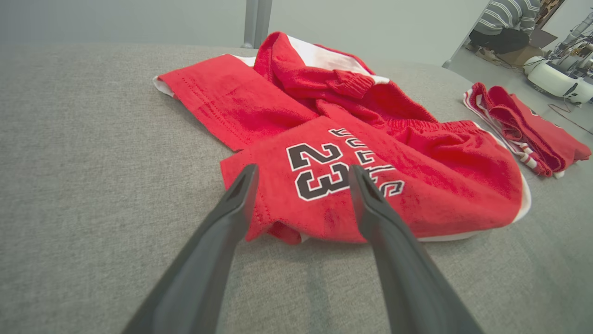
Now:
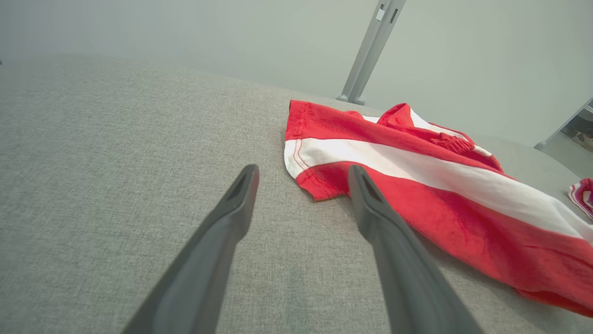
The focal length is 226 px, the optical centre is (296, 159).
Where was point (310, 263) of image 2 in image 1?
[150, 257]
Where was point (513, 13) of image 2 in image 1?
out of view
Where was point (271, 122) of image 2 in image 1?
[108, 88]
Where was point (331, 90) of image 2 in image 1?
[229, 40]
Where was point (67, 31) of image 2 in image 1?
out of view
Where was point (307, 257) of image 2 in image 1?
[146, 251]
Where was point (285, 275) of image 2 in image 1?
[112, 284]
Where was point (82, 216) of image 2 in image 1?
out of view
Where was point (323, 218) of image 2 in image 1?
[173, 194]
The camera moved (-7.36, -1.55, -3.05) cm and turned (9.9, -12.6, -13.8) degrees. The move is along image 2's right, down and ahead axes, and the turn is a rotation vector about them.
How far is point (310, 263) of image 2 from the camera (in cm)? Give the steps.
In image 1: (150, 257)
Lens distortion: small
With the camera's turn undone = (150, 257) rotated by (-9.9, 12.6, 13.8) degrees = (183, 260)
Shift in x = 183 - 310 = -127 px
Pixels from centre = 183 - 296 = -113 px
Depth = (focal length · move right - pixels from centre · move ahead) / shift = (226 · (-7.36) - (-113) · (-3.05)) / (-127) = (-1663.36 - 344.65) / (-127) = -2008.01 / (-127) = 15.8 cm
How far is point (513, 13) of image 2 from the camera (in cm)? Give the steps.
In image 1: out of view, so can't triangulate
Depth ≈ 55.1 cm
